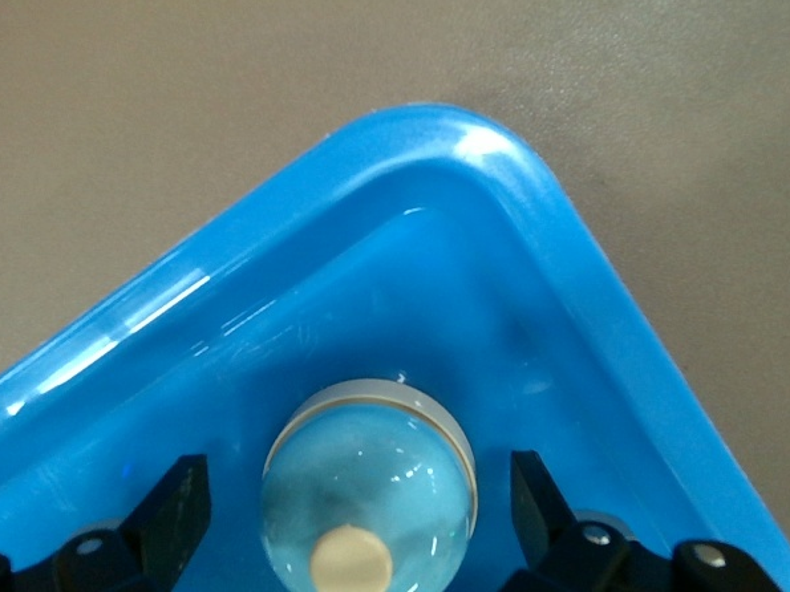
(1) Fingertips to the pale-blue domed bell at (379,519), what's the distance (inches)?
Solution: 1.6
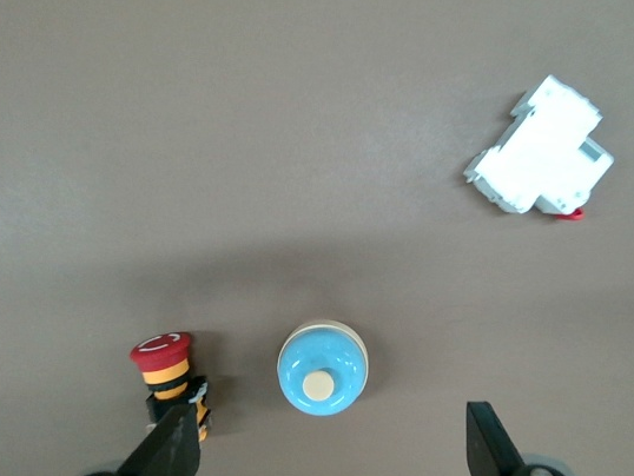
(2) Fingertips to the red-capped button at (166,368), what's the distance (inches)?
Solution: 7.1
